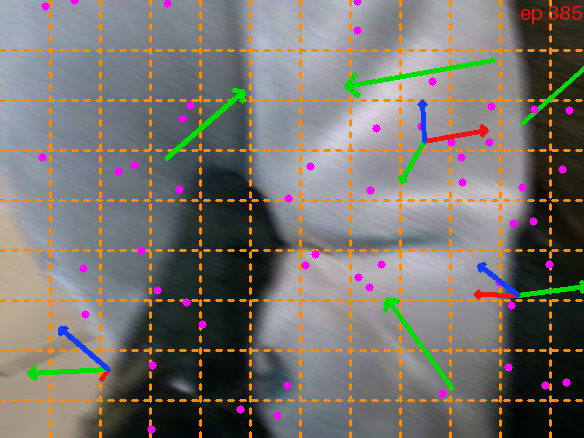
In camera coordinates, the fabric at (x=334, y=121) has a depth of 2.9 inches.
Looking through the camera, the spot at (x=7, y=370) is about 18.6 inches away.
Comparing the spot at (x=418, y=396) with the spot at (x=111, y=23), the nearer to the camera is the spot at (x=418, y=396).
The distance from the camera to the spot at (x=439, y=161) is 2.7 inches.
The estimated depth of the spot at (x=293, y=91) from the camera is 2.9 inches.
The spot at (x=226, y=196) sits 3.2 inches from the camera.
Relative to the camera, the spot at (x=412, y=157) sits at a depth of 2.7 inches.
